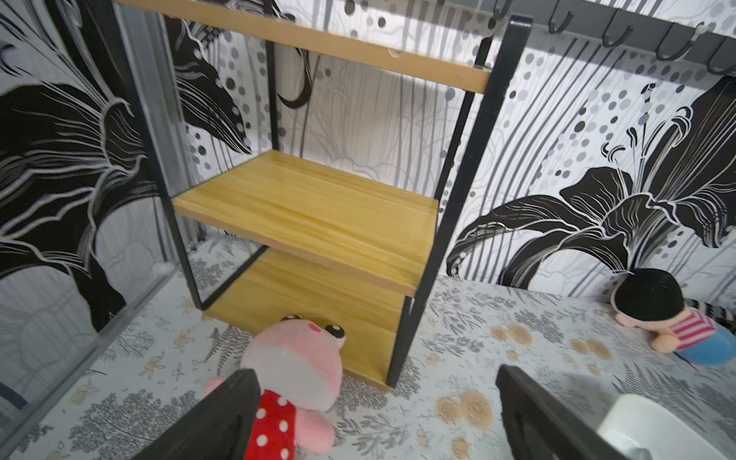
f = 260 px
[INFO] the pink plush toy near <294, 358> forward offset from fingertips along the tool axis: 11.8 centimetres.
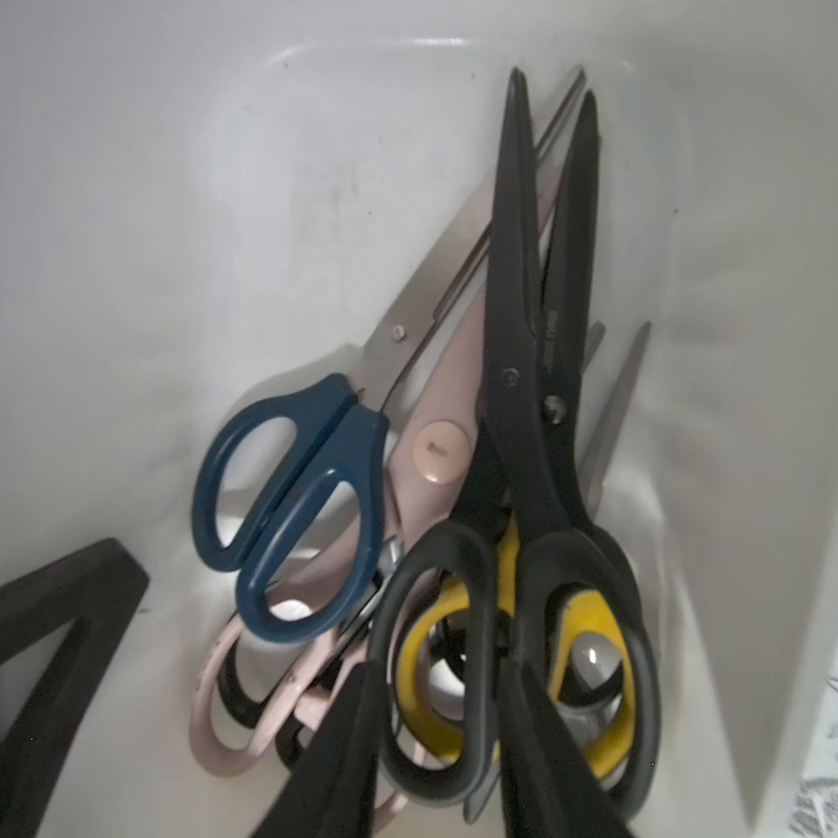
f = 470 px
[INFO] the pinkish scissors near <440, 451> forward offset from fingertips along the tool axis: 4.9 centimetres.
